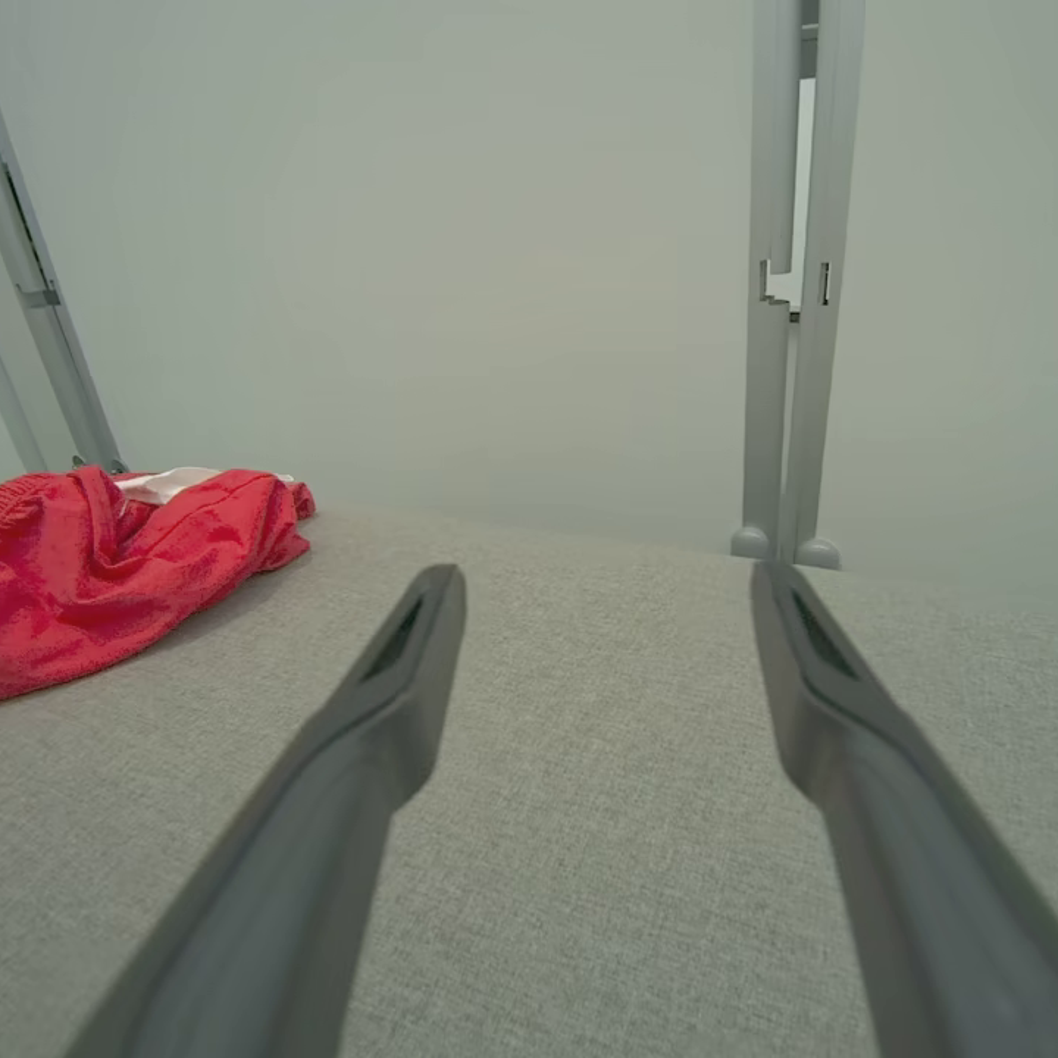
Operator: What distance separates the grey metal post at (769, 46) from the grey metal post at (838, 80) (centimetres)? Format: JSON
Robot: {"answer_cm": 6.3}
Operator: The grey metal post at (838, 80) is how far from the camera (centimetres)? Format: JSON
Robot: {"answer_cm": 55.6}
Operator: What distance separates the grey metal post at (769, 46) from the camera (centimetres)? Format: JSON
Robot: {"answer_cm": 57.0}
